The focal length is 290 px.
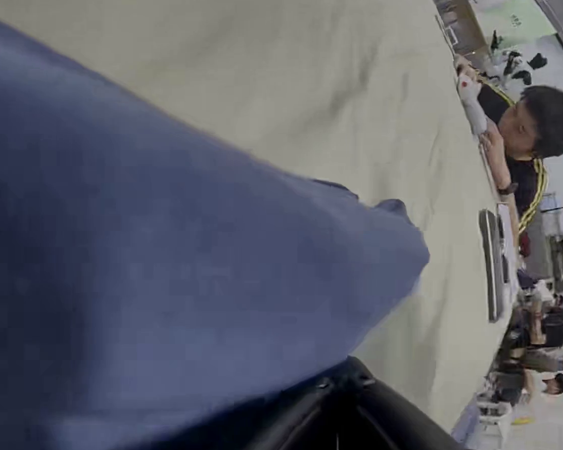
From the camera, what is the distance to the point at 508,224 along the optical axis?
1.662 feet

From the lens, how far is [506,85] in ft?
8.740

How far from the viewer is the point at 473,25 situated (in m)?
1.334

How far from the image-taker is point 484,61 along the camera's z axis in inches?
110.59

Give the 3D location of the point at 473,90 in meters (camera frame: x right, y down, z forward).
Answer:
(0.353, -0.264, 0.425)

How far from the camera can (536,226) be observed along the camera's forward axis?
97.05 inches

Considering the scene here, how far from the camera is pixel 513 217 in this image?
1.886 feet

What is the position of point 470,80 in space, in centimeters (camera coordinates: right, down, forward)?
(34.7, -28.4, 42.2)

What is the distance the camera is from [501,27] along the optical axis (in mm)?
2947

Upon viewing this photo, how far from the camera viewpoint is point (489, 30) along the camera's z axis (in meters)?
3.090

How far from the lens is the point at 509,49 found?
2.807m
